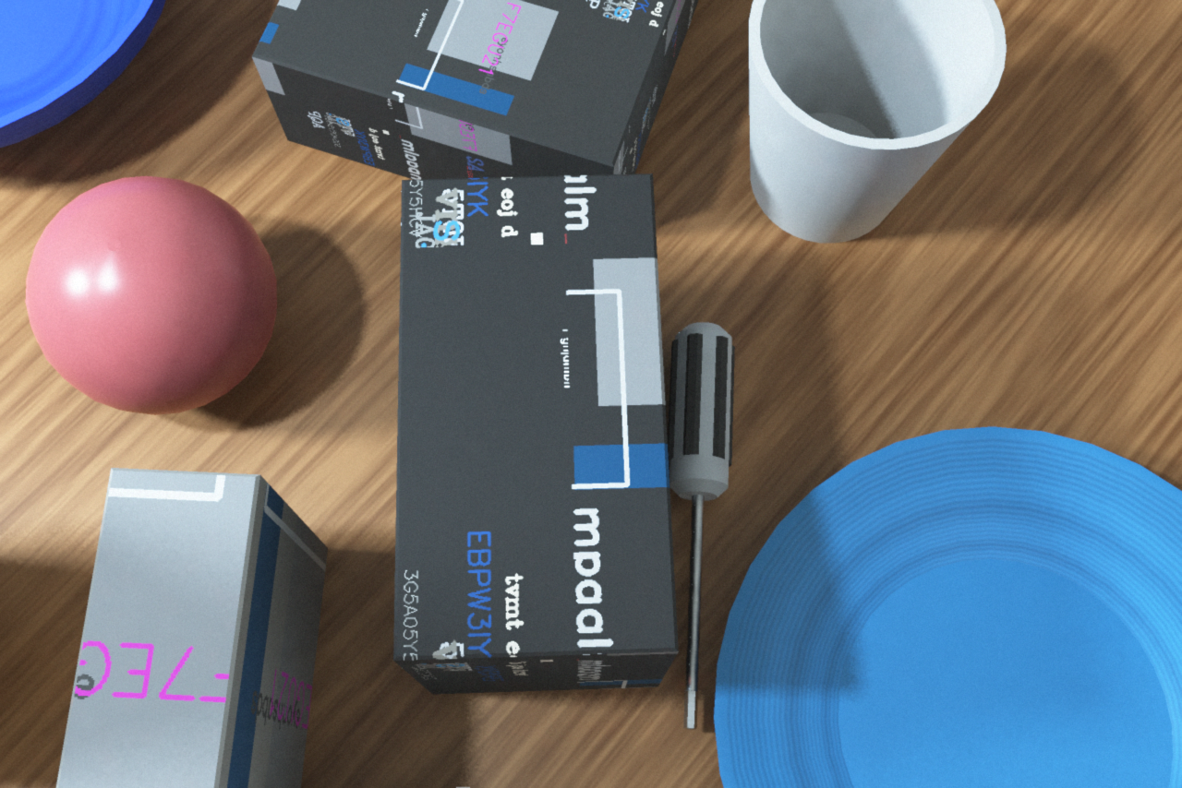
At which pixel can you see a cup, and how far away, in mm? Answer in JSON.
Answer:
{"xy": [864, 94], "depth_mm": 400}

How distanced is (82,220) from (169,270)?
0.027 metres

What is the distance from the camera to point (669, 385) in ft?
1.234

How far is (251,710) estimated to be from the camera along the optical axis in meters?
0.292

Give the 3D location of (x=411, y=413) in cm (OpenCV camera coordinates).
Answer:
(-4.2, 0.5, 29.8)

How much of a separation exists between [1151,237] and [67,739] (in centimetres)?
34.1

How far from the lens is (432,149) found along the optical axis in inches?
15.04

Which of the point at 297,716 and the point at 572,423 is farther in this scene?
the point at 297,716

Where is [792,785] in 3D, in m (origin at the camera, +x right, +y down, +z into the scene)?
(0.054, 0.104, 0.338)

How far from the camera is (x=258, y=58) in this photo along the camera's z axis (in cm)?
36.5

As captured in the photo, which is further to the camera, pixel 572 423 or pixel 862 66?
pixel 862 66

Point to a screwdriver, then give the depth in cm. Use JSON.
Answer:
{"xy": [699, 456], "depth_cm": 36.1}

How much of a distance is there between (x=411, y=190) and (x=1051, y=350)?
0.668 feet

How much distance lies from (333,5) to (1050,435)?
9.50 inches

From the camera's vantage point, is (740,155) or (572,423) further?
(740,155)

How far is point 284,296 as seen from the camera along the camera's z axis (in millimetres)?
394

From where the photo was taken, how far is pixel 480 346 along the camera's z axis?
0.304m

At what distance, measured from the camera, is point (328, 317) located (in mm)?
392

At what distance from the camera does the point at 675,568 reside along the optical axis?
14.49 inches
